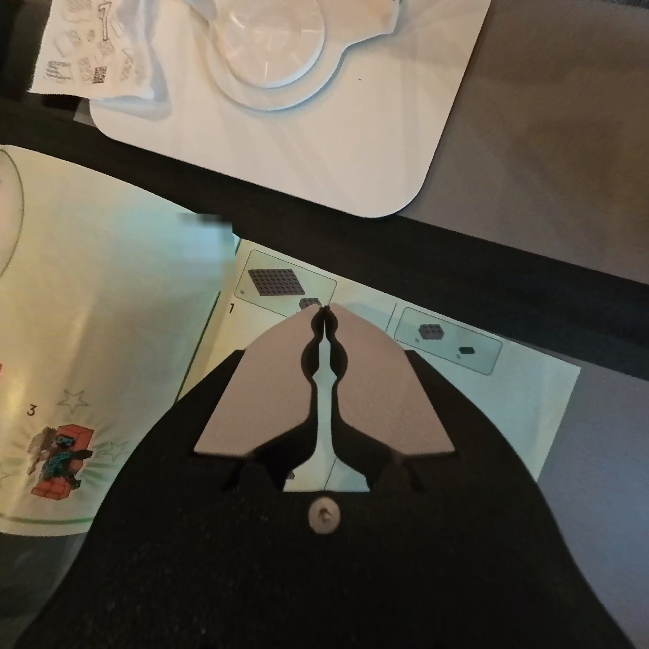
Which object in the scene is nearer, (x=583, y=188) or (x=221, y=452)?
(x=221, y=452)

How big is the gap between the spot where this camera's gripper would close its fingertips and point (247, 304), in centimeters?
4.9

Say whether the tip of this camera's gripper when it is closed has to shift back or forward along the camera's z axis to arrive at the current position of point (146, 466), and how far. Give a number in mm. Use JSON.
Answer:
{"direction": "back", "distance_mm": 83}

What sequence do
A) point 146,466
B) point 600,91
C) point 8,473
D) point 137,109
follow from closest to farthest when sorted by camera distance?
1. point 146,466
2. point 8,473
3. point 600,91
4. point 137,109

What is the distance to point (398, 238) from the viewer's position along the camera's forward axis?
0.159 metres

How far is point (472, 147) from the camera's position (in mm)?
156

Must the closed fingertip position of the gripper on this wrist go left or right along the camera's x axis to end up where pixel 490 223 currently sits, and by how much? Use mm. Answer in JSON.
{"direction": "right", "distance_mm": 93}

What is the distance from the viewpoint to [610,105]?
0.149 meters

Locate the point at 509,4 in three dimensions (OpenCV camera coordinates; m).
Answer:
(0.108, -0.186, 0.158)

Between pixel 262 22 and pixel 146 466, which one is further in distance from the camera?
pixel 262 22

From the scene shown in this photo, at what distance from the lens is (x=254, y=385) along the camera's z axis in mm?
82

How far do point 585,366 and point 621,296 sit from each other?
0.041 m

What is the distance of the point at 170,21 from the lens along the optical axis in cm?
17.8

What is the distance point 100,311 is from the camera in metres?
0.132

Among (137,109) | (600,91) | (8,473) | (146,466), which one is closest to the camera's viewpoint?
(146,466)

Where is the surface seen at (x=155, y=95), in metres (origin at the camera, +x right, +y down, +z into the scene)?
(-0.110, -0.149, 0.177)

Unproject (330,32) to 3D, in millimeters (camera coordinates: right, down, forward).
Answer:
(4, -173, 162)

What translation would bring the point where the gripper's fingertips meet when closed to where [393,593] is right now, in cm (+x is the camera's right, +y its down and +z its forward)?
(1.0, 4.9, -10.3)

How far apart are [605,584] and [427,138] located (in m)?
0.251

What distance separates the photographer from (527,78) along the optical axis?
155 mm

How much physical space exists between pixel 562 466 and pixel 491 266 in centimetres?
11.1

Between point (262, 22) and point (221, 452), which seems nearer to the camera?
point (221, 452)

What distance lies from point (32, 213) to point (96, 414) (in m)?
0.104

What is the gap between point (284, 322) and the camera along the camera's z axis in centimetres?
11.1

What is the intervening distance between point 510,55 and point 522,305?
5.69 inches

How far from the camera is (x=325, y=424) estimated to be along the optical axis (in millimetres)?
154

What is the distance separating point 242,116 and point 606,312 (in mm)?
236
